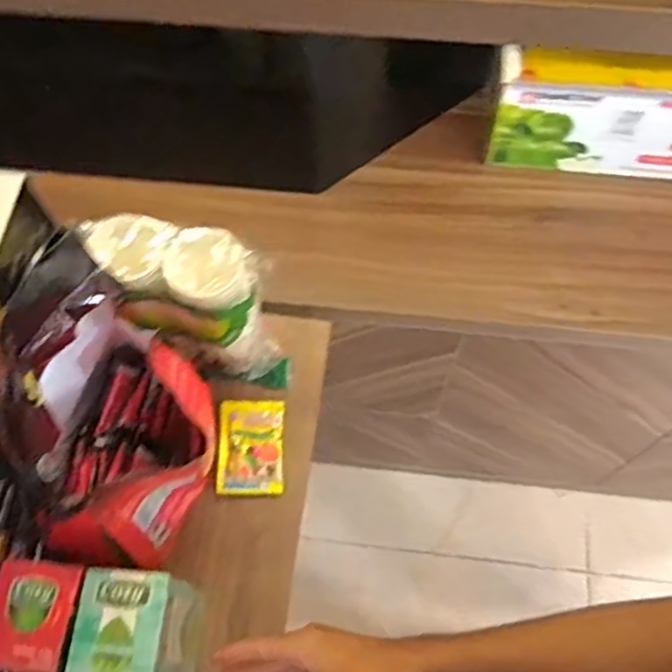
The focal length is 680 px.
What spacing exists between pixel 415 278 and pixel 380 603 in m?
0.749

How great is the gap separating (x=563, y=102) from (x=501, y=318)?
0.844 feet

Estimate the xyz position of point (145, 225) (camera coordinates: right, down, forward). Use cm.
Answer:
(-17.2, -10.0, 61.3)

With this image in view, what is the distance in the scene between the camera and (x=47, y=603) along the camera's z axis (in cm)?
53.1

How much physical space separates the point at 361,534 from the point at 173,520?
85.8 cm

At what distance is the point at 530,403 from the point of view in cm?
103.3

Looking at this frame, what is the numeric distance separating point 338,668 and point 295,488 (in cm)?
23.7

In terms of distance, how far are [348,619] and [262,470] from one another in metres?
0.716

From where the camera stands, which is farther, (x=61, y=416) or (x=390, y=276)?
(x=390, y=276)

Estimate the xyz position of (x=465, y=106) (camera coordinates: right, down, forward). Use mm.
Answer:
(175, -309, 913)

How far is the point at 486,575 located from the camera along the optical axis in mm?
1333

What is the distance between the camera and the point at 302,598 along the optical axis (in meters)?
1.293

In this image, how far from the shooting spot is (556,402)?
3.299ft

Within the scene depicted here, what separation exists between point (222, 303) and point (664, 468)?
37.30 inches

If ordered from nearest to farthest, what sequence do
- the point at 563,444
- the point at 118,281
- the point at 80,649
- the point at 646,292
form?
1. the point at 80,649
2. the point at 118,281
3. the point at 646,292
4. the point at 563,444

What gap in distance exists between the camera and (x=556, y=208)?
2.757ft

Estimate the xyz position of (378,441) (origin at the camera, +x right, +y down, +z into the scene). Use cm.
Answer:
(8.2, 20.4, 131.5)

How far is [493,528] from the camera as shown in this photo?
4.580ft

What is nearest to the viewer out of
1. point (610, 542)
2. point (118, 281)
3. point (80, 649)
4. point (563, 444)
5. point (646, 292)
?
point (80, 649)

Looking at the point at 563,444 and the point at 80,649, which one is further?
the point at 563,444

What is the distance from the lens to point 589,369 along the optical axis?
891 mm

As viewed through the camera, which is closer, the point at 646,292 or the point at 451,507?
the point at 646,292

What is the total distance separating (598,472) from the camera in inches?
50.01
